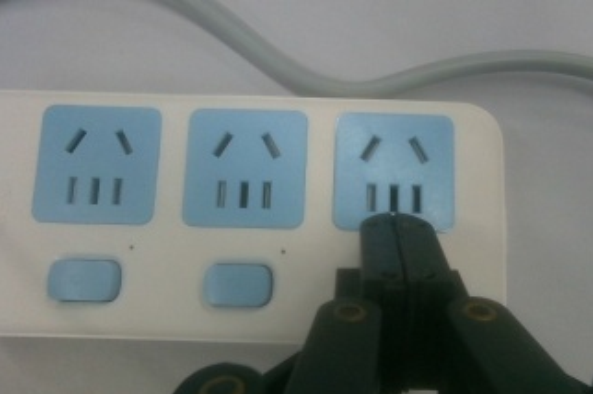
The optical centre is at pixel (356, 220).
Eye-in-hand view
Tell me the x, y and z of the white power strip as seen from the camera, in millimeters, with x right, y down, z forward. -> -59, 9, 111
xyz of the small light-blue switch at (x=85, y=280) relative to the camera, in millimeters, axes x right, y down, z forward. -> -74, 16, 108
